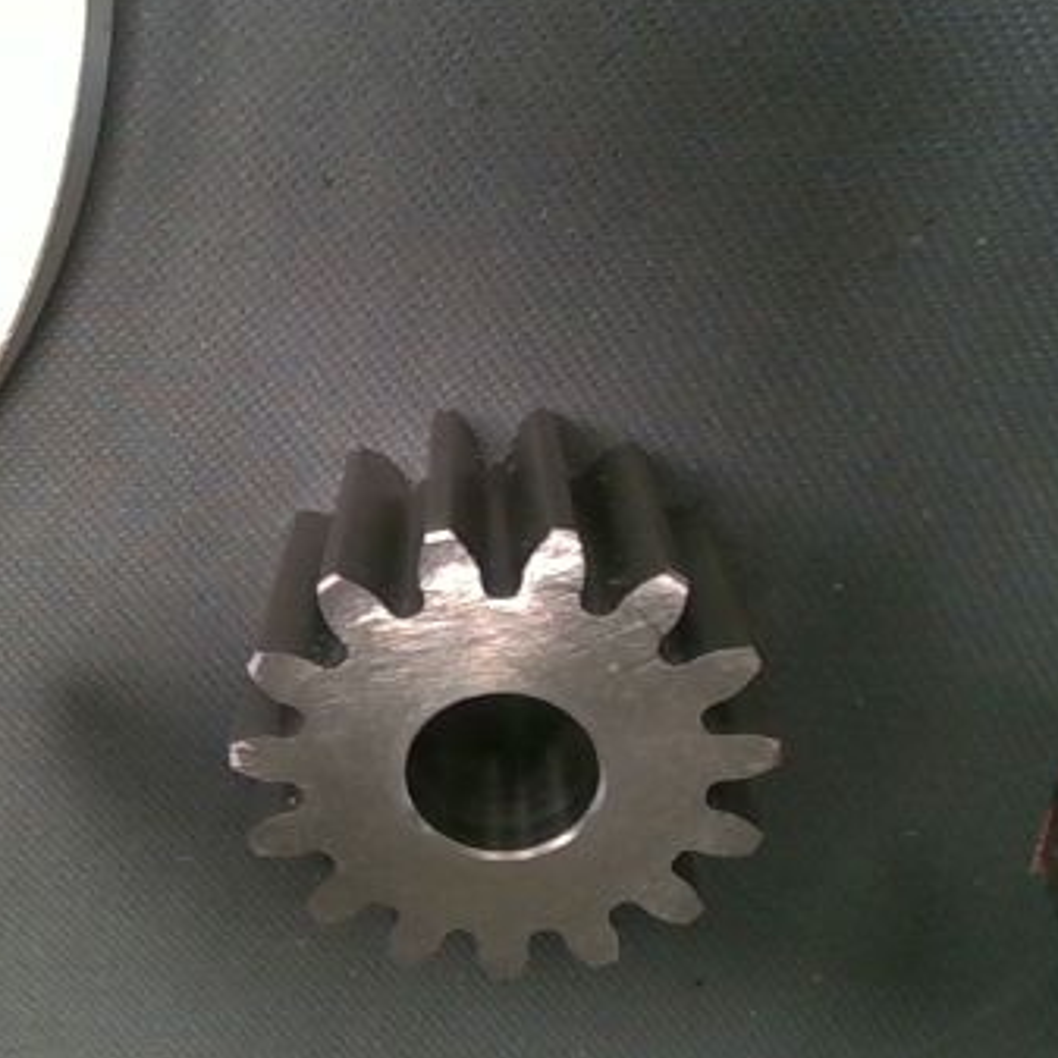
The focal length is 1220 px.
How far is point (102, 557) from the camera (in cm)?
10.9
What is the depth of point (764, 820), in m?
0.12
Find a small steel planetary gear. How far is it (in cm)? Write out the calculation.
Location: (503, 657)
Edges: (263, 646), (777, 748)
Size in the image = √((777 - 263)² + (748 - 646)²) = 524 px
Real size ≈ 3.9 cm
Distance = focal length × real size / size in the image = 1220 × 3.9 / 524 = 9.1 cm
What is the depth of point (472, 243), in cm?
9.5
